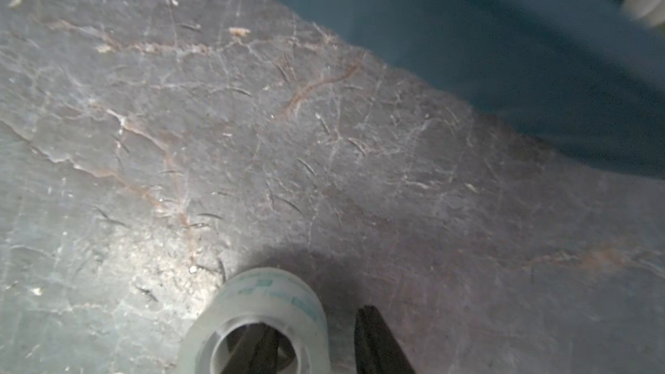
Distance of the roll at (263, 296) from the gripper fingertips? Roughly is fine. 3cm
